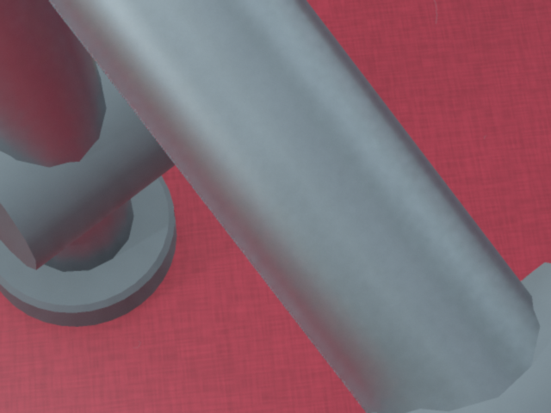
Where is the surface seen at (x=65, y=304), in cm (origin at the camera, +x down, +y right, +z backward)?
(6.9, -14.9, -100.5)

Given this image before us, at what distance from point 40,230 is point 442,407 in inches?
15.96

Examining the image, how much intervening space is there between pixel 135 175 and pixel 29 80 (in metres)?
0.13

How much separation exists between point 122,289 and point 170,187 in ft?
0.36

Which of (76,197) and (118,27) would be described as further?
(76,197)

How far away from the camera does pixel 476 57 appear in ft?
3.74

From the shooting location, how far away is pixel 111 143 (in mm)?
899

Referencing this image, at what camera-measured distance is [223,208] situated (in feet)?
1.85

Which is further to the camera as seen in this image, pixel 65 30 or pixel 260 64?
pixel 65 30

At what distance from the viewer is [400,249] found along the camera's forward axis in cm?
54.7

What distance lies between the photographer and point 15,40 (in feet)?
2.58

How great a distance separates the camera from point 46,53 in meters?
0.81

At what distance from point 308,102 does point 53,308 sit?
50.3 centimetres

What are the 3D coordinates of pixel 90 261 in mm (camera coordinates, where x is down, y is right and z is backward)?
(39, -131, -1007)

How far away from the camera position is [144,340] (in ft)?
3.38

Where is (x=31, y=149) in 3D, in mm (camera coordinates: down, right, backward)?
(-35, -149, -867)

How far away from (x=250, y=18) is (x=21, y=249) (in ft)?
1.39

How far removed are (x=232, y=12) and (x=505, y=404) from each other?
0.18 meters

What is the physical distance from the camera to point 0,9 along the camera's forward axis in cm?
76.2

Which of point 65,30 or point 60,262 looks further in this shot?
point 60,262

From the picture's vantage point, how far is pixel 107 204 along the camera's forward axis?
919 mm

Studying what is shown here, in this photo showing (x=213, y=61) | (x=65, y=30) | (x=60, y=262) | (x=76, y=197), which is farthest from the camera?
(x=60, y=262)

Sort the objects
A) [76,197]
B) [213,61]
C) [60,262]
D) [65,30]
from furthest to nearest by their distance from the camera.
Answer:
[60,262]
[76,197]
[65,30]
[213,61]
